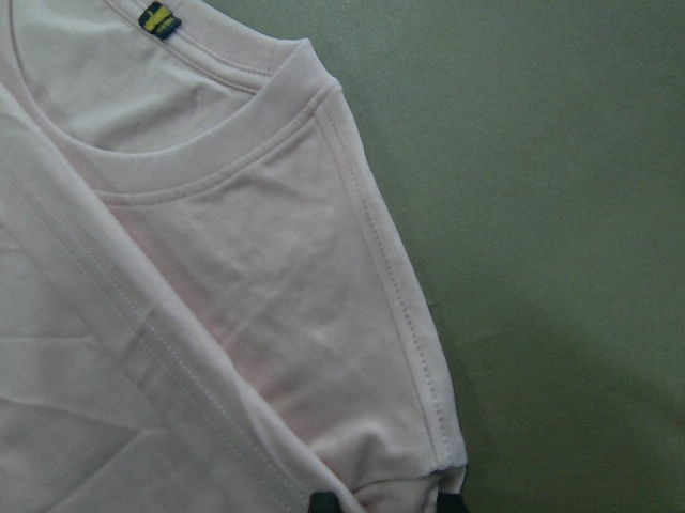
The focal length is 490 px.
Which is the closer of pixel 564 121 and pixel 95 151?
pixel 564 121

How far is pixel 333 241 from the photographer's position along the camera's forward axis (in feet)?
0.563

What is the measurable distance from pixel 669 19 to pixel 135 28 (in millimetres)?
200

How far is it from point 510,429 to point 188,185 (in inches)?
5.49

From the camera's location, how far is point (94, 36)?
0.208m

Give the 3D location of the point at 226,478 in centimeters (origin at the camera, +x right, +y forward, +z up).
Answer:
(-3.8, 16.1, -7.3)

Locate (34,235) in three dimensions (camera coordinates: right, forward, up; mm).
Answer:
(-119, 190, 7)

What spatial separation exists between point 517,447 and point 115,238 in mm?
154

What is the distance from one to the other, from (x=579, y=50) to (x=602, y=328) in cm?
9.4

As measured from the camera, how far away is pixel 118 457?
0.171 metres

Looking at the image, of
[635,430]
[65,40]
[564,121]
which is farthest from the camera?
[65,40]

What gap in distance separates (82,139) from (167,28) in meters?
0.057

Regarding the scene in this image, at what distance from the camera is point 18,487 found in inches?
6.89

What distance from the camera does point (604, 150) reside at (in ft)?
0.528

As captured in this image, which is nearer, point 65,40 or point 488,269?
point 488,269

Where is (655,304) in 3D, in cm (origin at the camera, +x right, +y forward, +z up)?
(9.4, 15.0, -1.5)

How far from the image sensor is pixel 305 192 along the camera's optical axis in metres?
0.177

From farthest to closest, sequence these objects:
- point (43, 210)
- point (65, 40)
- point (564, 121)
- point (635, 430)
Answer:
point (65, 40) > point (43, 210) > point (564, 121) > point (635, 430)

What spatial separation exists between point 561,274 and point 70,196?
0.178m

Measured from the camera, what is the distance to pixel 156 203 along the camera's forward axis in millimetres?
188

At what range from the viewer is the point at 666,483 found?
14.1 cm

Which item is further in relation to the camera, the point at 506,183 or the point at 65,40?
the point at 65,40

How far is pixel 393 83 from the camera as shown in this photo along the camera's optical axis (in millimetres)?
179
